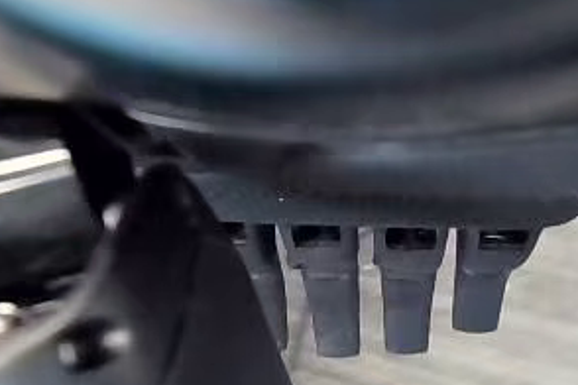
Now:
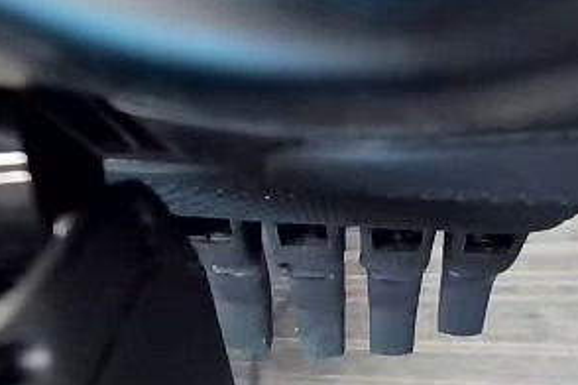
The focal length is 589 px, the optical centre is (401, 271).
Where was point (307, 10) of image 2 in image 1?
moved
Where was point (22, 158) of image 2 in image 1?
moved
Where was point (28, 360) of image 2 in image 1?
moved
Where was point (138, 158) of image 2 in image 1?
moved
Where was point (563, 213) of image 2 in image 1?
on the gripper
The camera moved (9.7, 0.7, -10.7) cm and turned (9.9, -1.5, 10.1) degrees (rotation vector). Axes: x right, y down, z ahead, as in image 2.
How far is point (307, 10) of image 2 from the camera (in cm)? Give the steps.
Match in image 1: it moved, so can't triangulate
Depth by eye ≈ 5.0 cm
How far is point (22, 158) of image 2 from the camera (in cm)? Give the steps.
Match in image 1: it moved, so can't triangulate
Depth by eye ≈ 5.0 cm
